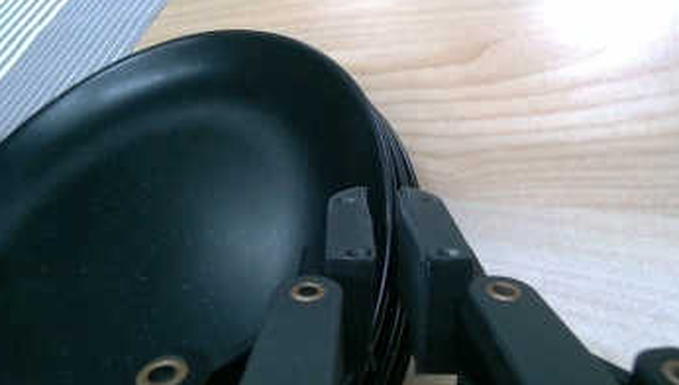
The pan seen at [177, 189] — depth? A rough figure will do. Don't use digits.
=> Nineteen centimetres
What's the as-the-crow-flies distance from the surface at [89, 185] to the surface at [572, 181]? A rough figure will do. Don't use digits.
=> Twenty-one centimetres
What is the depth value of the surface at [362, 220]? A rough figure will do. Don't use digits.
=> Nine centimetres
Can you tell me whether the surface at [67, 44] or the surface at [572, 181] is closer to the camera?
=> The surface at [572, 181]
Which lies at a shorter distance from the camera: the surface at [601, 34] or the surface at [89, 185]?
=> The surface at [601, 34]
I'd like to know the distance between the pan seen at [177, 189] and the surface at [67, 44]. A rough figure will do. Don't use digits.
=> Twenty-seven centimetres
